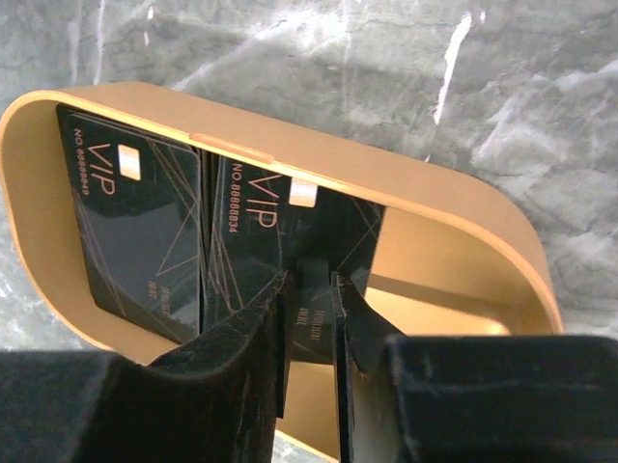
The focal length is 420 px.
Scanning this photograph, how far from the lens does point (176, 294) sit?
0.535 ft

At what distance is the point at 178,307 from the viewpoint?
0.166 m

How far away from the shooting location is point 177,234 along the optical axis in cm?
14.9

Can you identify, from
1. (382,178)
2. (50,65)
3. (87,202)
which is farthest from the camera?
(50,65)

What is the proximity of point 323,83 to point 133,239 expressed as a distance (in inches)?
3.50

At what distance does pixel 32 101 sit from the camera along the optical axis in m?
0.133

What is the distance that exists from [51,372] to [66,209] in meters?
0.159

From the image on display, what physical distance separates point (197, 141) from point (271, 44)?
0.048m

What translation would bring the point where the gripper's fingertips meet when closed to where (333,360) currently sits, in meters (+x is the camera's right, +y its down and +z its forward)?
(0.008, 0.033, 0.018)

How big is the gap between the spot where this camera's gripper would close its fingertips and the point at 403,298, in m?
0.034

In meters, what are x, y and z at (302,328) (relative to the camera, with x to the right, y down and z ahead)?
(-0.002, 0.037, 0.160)

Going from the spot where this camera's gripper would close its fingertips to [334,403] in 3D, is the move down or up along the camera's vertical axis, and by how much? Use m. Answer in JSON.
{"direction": "down", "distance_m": 0.050}

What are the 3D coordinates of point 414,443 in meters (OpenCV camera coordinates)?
(0.007, 0.015, 0.029)

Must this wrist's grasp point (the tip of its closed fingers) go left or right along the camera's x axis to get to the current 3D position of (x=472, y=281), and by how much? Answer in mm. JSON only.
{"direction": "right", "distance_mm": 54}

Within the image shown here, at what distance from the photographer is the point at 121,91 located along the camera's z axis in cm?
14.3

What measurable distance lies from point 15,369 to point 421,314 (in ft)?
0.452

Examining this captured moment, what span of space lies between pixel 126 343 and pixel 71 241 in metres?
0.048

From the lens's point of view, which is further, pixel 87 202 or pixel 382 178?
pixel 87 202

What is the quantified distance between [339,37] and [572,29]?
0.064m

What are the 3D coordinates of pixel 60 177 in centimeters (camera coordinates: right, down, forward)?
(-9.5, -2.1, 16.4)

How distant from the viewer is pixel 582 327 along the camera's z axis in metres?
0.134

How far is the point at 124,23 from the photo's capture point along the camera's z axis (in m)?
0.159

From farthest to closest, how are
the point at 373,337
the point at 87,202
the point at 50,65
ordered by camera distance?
the point at 50,65 → the point at 87,202 → the point at 373,337

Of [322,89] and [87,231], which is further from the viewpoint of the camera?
[87,231]

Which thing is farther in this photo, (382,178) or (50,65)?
(50,65)

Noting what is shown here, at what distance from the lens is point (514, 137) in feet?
0.393

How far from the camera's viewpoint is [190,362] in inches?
2.87
